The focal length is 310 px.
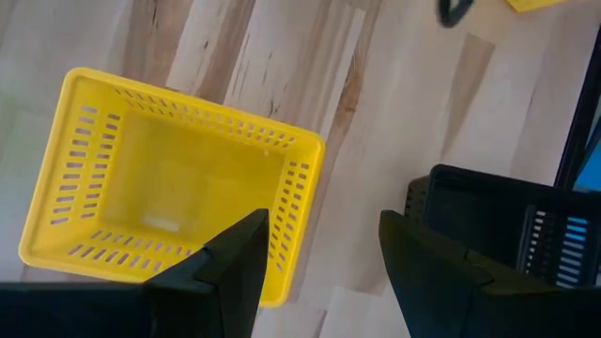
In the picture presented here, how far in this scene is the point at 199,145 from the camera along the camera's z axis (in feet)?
0.763

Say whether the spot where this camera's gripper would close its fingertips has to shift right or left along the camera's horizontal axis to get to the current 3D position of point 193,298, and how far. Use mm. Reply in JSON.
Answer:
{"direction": "left", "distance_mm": 27}

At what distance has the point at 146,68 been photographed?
0.226 meters

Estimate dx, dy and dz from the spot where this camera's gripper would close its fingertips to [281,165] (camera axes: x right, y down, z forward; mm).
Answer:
(-27, -24, 134)

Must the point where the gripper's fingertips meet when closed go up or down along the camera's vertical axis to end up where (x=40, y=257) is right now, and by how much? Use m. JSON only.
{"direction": "down", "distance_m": 0.029}

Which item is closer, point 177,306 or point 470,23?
point 177,306

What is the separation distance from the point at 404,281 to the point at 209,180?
7.11 inches

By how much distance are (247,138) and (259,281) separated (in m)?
0.148

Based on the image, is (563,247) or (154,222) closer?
(154,222)

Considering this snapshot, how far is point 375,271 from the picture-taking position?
0.870ft

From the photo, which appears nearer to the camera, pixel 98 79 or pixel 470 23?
pixel 98 79

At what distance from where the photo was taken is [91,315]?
0.034 m

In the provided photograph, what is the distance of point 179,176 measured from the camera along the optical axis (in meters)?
0.231

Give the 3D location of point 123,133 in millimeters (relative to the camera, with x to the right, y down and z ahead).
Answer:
(-132, -28, 223)

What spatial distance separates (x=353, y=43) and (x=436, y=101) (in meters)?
0.089

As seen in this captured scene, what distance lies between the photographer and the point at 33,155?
0.216 meters

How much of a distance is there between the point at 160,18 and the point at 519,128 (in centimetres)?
32.5

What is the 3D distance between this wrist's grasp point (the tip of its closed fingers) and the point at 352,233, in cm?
15.7

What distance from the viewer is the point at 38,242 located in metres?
0.169

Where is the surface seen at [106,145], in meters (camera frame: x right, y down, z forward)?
(-0.136, -0.018, 0.210)

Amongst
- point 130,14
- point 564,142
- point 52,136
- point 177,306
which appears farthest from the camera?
point 564,142

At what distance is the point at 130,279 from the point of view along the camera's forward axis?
0.584 feet

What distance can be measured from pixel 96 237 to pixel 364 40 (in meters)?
0.253

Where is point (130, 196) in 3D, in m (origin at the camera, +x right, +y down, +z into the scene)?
(-0.129, 0.019, 0.226)

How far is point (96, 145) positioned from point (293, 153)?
133 mm

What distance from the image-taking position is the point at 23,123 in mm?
214

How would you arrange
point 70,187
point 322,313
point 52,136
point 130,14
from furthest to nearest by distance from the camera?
point 322,313
point 130,14
point 70,187
point 52,136
